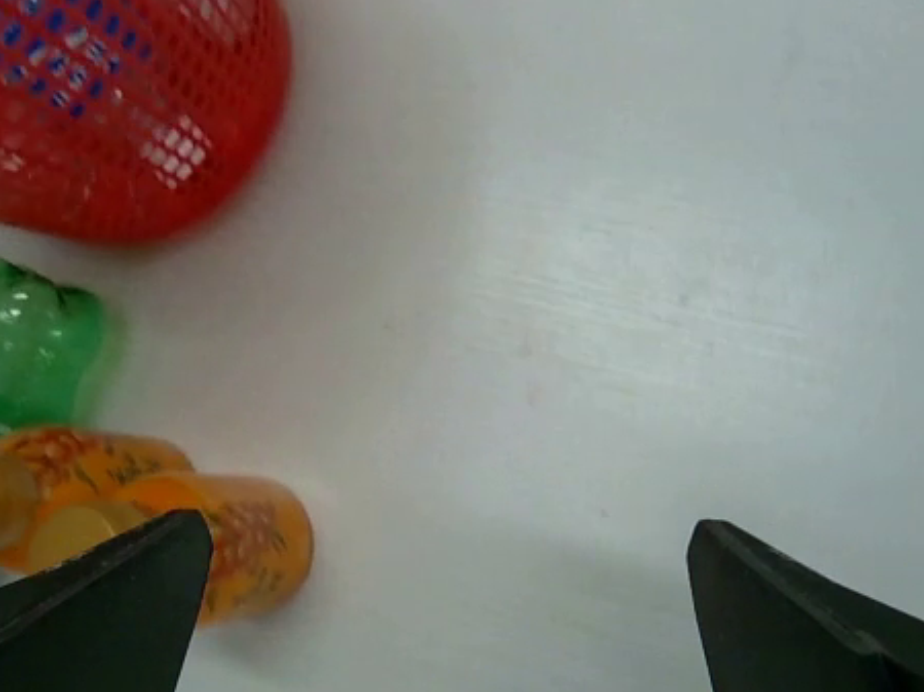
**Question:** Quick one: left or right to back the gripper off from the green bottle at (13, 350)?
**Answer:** right

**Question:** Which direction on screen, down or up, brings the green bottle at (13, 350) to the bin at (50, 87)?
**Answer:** up

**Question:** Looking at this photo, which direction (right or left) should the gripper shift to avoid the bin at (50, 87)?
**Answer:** right

